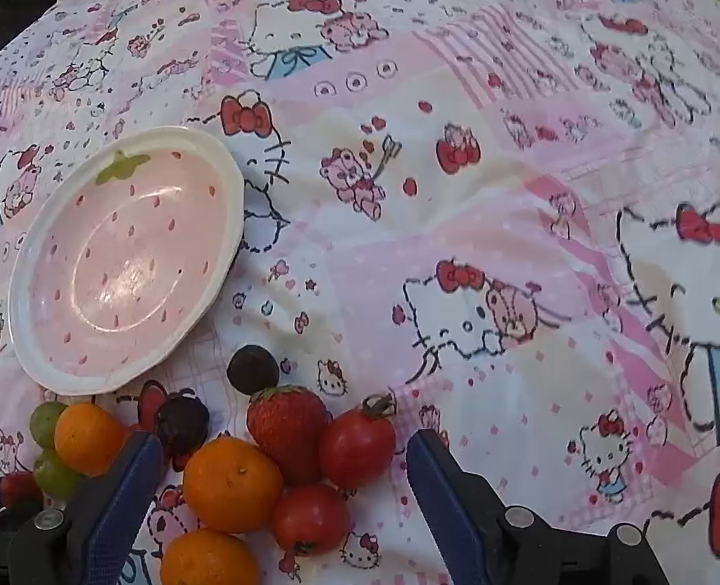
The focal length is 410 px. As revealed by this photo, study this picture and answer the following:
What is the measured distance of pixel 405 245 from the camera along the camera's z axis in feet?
0.68

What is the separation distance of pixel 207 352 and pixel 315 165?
0.12 m

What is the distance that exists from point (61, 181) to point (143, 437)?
29.4 centimetres

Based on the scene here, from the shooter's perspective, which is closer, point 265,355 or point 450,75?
point 265,355

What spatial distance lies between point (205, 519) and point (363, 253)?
0.479 feet

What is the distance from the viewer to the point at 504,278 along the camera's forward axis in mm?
183

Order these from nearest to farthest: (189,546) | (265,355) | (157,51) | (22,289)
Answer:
1. (189,546)
2. (265,355)
3. (22,289)
4. (157,51)

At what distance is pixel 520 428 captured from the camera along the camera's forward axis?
0.510ft

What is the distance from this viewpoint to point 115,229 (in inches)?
10.26

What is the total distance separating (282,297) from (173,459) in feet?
0.32

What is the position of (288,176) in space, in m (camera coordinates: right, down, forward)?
(-0.041, -0.070, 0.237)

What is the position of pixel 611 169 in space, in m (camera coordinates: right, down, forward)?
(0.143, -0.070, 0.191)

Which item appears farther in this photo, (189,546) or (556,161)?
(556,161)

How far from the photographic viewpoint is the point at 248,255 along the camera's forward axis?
217 mm

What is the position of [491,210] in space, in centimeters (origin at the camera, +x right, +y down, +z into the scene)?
(6.8, -4.2, 20.1)

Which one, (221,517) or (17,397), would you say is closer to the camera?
(221,517)

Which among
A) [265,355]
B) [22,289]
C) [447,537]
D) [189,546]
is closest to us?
[447,537]

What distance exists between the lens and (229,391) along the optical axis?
0.638 ft

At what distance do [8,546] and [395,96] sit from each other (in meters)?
0.27

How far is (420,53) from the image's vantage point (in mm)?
244

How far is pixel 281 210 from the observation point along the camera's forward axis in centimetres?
23.4

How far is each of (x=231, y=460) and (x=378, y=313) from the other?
0.296 ft

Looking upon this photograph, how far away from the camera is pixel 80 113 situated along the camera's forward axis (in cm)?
31.7
